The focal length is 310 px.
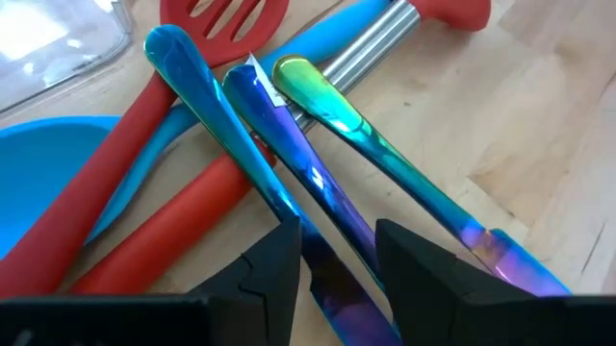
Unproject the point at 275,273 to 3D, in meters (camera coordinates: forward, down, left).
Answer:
(0.067, 0.021, 0.008)

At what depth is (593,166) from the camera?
197mm

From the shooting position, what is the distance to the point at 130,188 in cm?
13.6

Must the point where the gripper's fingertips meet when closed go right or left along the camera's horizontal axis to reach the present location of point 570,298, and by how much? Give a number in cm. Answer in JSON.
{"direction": "right", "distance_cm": 2.0}

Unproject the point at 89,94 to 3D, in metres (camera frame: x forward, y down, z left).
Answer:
(0.165, -0.044, 0.119)

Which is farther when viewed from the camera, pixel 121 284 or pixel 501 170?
pixel 501 170

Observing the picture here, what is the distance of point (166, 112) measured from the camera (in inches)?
5.64

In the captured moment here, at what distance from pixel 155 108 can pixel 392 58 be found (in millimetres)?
144

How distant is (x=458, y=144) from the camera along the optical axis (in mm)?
185

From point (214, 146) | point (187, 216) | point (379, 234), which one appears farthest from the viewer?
point (214, 146)

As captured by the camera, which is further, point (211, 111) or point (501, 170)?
point (501, 170)

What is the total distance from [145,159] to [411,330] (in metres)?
0.126

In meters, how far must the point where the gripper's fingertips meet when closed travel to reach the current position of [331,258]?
0.023

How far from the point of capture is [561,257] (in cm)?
17.0

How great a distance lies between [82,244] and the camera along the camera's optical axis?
0.397 feet

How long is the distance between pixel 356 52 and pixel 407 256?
116 mm

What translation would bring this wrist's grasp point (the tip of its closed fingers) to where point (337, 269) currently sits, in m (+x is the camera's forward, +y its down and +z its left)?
(0.017, 0.019, -0.001)

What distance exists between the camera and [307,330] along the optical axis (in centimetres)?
13.8

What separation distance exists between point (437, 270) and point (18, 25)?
24.5 centimetres

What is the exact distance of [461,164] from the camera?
0.592ft

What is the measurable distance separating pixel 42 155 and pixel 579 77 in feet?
1.103

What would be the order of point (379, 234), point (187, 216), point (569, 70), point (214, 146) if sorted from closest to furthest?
point (379, 234) → point (187, 216) → point (214, 146) → point (569, 70)

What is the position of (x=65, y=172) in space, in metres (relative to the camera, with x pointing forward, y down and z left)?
(0.144, -0.002, 0.114)

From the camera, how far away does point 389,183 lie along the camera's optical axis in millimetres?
172

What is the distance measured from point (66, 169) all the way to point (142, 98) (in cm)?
5.0

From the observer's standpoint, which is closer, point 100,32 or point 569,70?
point 100,32

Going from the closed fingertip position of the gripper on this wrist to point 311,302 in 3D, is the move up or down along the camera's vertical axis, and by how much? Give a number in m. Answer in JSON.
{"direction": "down", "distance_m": 0.038}
